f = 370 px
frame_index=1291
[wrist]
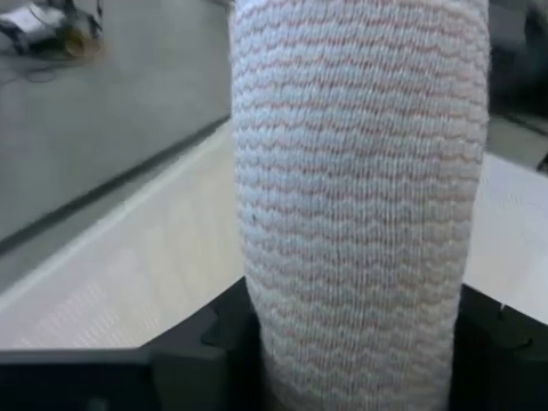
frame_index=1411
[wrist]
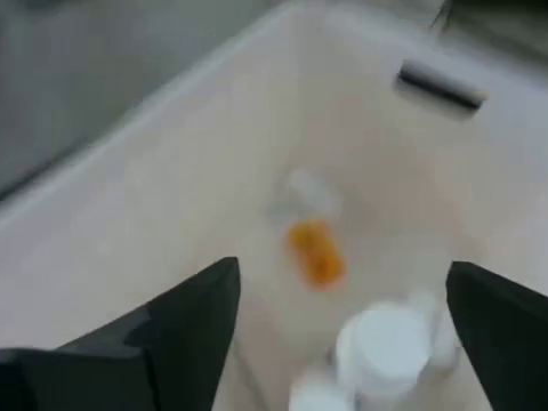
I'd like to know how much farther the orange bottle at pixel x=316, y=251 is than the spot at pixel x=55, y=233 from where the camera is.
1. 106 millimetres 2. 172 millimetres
2. 172 millimetres

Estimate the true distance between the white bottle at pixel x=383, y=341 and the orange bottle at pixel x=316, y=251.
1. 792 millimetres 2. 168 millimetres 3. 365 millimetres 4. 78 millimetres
2. 168 millimetres

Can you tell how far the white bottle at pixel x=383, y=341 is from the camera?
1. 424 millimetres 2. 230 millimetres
2. 230 millimetres

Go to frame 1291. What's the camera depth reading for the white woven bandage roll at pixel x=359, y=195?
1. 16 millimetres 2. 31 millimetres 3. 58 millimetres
3. 58 millimetres

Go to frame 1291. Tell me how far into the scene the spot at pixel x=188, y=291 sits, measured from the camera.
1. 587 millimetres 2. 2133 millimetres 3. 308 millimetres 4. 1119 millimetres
3. 308 millimetres

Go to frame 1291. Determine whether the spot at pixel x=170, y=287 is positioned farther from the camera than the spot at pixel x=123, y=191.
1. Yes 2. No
2. No

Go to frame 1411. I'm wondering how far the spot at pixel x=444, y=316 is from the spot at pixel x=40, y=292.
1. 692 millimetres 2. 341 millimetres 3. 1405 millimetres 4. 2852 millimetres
2. 341 millimetres

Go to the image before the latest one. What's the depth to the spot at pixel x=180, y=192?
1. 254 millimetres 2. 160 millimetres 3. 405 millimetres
1. 254 millimetres

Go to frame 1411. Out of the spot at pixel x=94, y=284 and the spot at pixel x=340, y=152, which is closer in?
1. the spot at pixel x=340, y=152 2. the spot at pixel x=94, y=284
2. the spot at pixel x=94, y=284

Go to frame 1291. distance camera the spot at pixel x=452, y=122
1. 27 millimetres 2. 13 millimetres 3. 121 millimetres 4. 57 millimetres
4. 57 millimetres

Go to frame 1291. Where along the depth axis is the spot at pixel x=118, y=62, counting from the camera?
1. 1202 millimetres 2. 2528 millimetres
2. 2528 millimetres

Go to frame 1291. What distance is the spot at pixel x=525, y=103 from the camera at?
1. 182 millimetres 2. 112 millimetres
1. 182 millimetres

